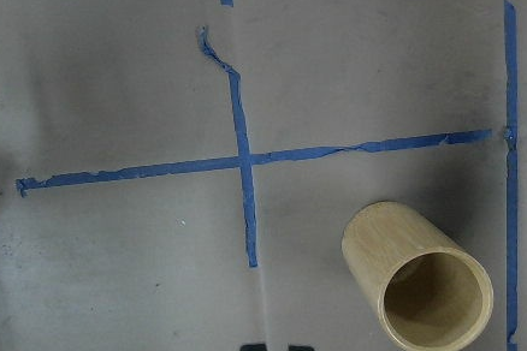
Question: Can you estimate how long the cup near (427, 290) is (inches)?
Answer: 5.7 inches

Question: Not the length, the width: how wide is the cup near (427, 290) (inches)?
Answer: 2.9 inches

